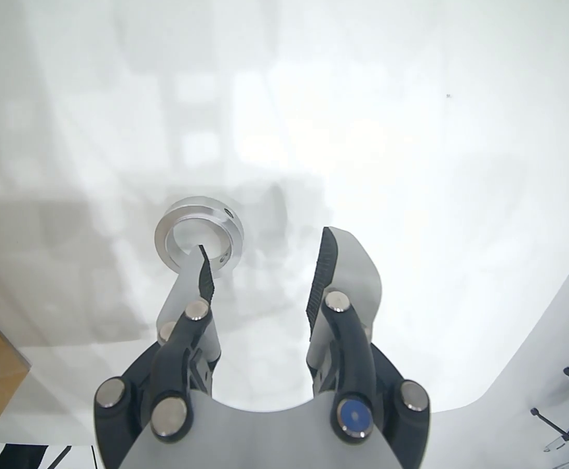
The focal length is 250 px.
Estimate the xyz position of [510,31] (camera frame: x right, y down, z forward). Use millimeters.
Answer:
(113, -101, 115)

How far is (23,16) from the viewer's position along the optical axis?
0.089 metres

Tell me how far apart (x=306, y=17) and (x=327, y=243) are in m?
0.100

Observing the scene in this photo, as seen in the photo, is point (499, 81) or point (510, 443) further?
point (510, 443)

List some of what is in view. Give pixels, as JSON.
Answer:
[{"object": "metal ring", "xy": [190, 206]}]

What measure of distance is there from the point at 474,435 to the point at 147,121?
112.33 inches

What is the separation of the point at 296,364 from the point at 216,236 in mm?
149

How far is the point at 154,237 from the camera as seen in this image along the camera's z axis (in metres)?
0.140

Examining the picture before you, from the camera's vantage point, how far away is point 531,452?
2.147 metres

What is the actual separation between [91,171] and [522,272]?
12.29 inches

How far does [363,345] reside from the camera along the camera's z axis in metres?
0.074

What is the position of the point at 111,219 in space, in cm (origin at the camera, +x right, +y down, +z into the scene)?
(-10.0, -0.8, 14.2)

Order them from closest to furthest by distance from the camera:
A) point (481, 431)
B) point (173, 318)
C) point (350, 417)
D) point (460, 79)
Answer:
point (350, 417)
point (173, 318)
point (460, 79)
point (481, 431)

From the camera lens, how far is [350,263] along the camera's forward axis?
0.314ft

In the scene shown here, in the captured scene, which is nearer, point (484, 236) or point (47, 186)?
point (47, 186)

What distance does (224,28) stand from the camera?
104mm

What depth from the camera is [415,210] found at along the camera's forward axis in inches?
6.40

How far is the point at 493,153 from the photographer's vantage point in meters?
0.148
